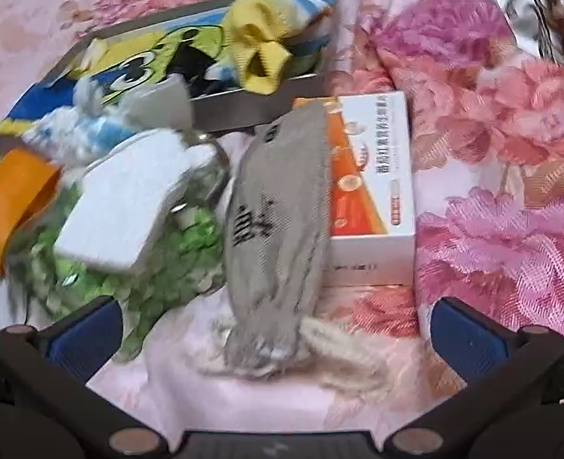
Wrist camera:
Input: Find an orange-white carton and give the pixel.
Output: (369, 188)
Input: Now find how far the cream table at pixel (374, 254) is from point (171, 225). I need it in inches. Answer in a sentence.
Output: No cream table in view, so I can't say.
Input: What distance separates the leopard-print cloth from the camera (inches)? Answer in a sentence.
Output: This photo doesn't show any leopard-print cloth.
